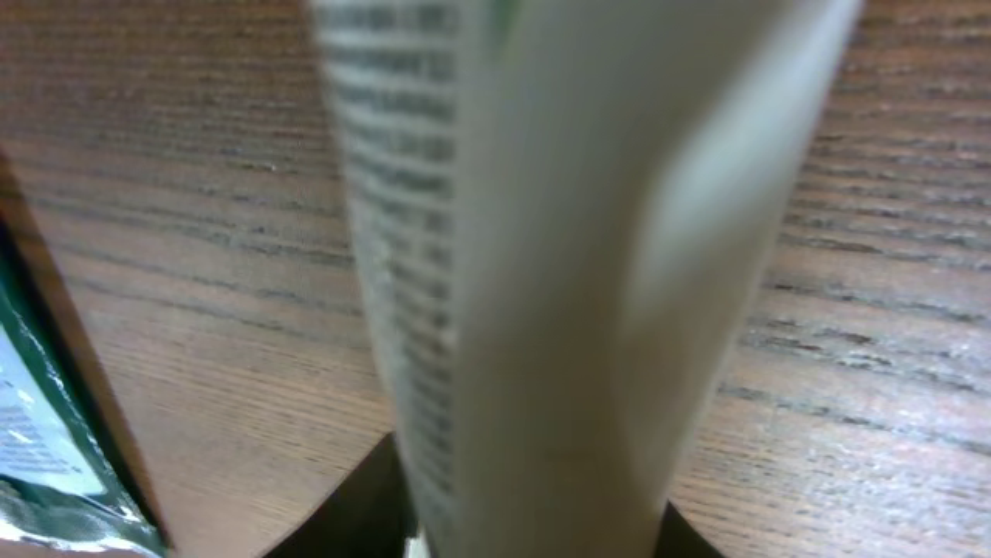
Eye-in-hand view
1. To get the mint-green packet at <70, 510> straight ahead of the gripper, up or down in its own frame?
down
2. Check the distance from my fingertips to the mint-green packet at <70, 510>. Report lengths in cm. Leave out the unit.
17.2
